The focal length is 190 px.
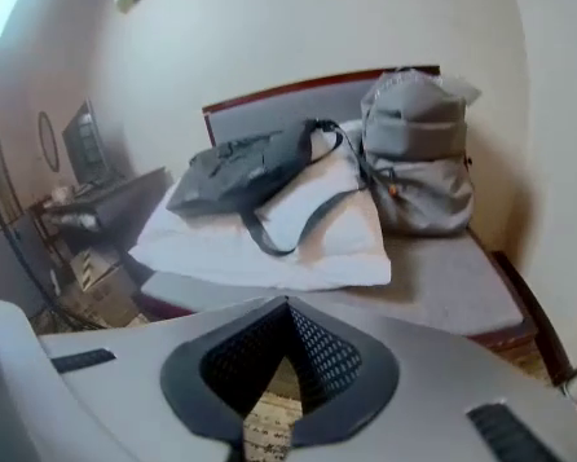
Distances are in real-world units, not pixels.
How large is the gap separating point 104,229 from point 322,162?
3.101 ft

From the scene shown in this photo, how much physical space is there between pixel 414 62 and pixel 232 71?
0.657 meters

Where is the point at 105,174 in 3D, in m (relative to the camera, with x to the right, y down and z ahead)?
(-1.001, -0.272, 0.801)

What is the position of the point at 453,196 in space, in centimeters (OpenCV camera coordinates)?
(36.3, -6.4, 35.3)

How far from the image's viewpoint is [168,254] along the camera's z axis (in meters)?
0.530

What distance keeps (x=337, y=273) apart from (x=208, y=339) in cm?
30.5

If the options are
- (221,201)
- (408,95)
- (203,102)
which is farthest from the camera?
(203,102)

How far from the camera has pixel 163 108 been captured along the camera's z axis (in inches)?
28.89

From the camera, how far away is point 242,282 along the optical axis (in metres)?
0.429

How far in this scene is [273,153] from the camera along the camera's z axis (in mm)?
401

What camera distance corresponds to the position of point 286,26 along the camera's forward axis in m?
0.449

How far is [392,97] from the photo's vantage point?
0.998 ft

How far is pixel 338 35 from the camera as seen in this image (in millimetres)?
437

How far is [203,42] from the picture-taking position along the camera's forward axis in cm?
52.6

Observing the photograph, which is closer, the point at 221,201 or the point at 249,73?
the point at 221,201

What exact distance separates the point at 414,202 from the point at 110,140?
1673 mm

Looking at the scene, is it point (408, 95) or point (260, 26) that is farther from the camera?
point (260, 26)

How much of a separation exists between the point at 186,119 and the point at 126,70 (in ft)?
1.809

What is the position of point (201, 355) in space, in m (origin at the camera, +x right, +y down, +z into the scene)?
(-0.030, 0.045, 0.062)

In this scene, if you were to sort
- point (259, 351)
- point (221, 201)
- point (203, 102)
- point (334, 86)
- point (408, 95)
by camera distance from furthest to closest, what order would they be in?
point (203, 102) → point (334, 86) → point (221, 201) → point (408, 95) → point (259, 351)

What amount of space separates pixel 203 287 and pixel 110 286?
810mm

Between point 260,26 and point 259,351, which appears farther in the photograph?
point 260,26

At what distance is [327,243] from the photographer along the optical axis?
35.5cm
